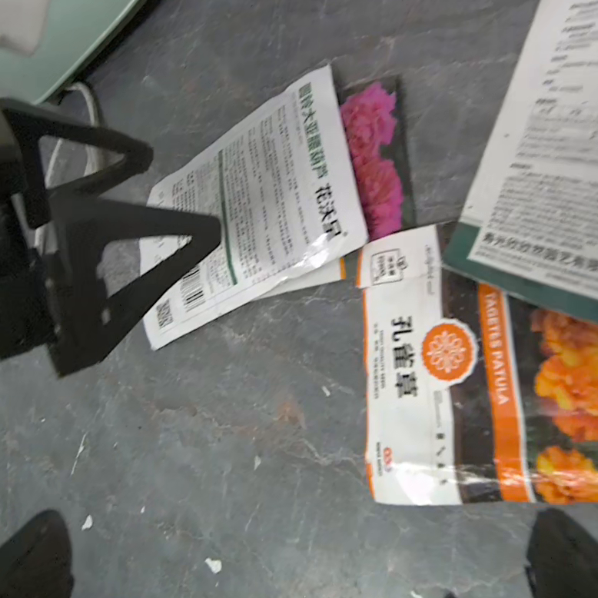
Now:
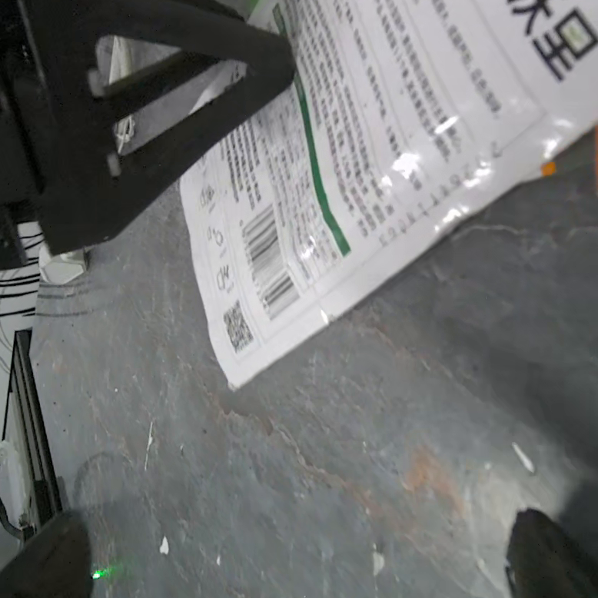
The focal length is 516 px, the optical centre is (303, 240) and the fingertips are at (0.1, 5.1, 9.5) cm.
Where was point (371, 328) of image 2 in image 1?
[263, 346]
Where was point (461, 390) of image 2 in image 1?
[304, 368]
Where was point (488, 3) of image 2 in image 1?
[313, 205]
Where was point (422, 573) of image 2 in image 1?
[279, 458]
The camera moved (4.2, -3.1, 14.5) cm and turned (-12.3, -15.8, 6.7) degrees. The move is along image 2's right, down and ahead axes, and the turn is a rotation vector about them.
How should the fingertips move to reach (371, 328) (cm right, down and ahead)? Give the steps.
Match in image 1: (263, 346)
Lens distortion: small, but non-square pixels can throw off triangulation
Depth by eye ≈ 13.5 cm
Right of the camera ≈ 1.8 cm
Down from the camera ≈ 2.1 cm
Offset = (right, down, depth) − fingertips = (1.8, 2.1, 13.5) − (0.1, 5.1, 9.5) = (1.7, -3.0, 4.0) cm
Between the fingers? no
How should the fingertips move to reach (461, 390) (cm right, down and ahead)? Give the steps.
Match in image 1: (304, 368)
Lens distortion: small
With the camera's turn undone = (304, 368) rotated by (12.3, 15.8, -6.7) degrees = (457, 248)
Shift in y = 248 − 390 = -142 px
Pixels from centre = 248 − 240 = 8 px
Depth = (focal length × move down − pixels from centre × move ahead) / shift = (516 × (-3.1) − 8 × 14.5) / (-142) = (-1599.6 − 116) / (-142) = -1715.6 / (-142) = 12.1 cm
Right of the camera ≈ 3.7 cm
Down from the camera ≈ 3.3 cm
Offset = (right, down, depth) − fingertips = (3.7, 3.3, 12.1) − (0.1, 5.1, 9.5) = (3.6, -1.8, 2.6) cm
Between the fingers? no
